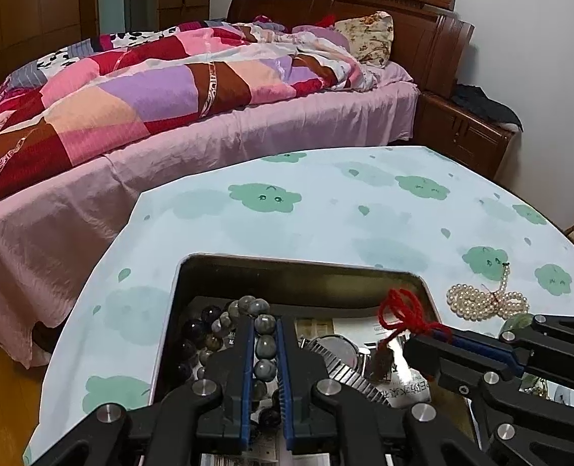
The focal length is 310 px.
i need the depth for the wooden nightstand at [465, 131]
Its depth is about 129.7 centimeters.

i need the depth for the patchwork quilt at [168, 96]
Its depth is about 69.8 centimeters.

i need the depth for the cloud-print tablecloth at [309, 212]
Its depth is about 27.9 centimeters.

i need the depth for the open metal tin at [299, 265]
Its depth is about 17.4 centimeters.

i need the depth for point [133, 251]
Its depth is about 22.0 centimeters.

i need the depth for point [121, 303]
Its depth is about 18.1 centimeters.

